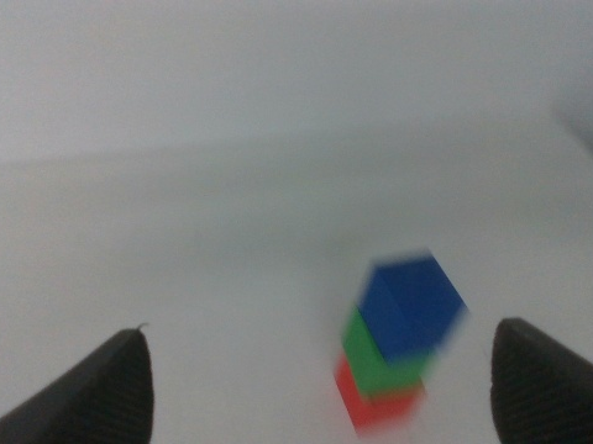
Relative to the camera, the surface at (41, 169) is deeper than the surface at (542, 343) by 51.6cm.
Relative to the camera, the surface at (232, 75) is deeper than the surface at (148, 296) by 10.4cm.
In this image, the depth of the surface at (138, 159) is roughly 64.9cm.
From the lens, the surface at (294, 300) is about 53.9cm away.
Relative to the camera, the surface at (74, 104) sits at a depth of 58.6cm.
